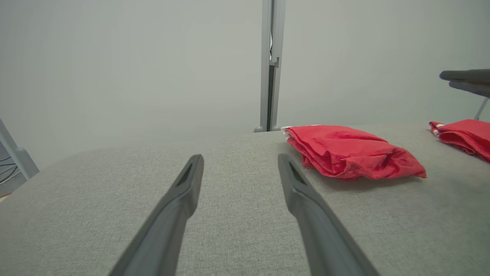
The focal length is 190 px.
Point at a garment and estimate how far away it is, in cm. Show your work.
Pixel: (352, 151)
Opposite edges: (298, 151), (414, 157)
Size in pixels = sqrt((414 - 298)^2 + (157 - 151)^2) = 116 px
Real size ≈ 16.2 cm
Distance from the camera = focal length * real size / size in pixels = 190 * 16.2 / 116 = 26.5 cm
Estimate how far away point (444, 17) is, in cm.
65.4
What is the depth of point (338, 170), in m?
0.244
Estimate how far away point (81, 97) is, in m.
0.642
